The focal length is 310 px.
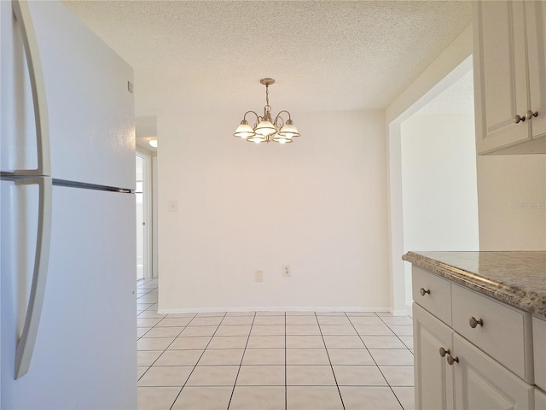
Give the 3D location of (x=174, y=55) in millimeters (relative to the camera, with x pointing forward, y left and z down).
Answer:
(2119, 682, -1036)

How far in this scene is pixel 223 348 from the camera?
2.49m

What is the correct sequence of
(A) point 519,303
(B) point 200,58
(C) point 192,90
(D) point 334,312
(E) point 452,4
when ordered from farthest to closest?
(D) point 334,312 > (C) point 192,90 > (B) point 200,58 > (E) point 452,4 > (A) point 519,303

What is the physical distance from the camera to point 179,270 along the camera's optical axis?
3436 millimetres

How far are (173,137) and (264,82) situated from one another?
1409 mm

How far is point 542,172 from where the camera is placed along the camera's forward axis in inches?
55.8

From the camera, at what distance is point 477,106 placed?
1308 mm

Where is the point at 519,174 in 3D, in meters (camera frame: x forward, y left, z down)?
(1.55, -1.25, -0.15)

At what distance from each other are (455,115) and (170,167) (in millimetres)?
3322

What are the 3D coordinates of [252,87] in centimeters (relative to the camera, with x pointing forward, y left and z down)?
(270, 18, -104)

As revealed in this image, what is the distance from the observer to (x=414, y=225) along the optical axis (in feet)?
11.6

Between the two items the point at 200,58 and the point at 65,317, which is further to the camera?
the point at 200,58

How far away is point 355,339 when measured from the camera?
2.63 m

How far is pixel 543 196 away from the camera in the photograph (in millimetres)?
1414

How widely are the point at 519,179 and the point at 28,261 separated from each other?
2.03 m

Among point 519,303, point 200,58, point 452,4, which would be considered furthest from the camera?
point 200,58

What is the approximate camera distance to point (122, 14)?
66.3 inches

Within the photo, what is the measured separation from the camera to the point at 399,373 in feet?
6.72

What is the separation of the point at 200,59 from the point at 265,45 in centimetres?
50

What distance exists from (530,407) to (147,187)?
5.27 meters

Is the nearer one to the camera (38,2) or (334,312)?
(38,2)

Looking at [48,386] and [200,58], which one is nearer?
[48,386]

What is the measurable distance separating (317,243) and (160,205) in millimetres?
1815
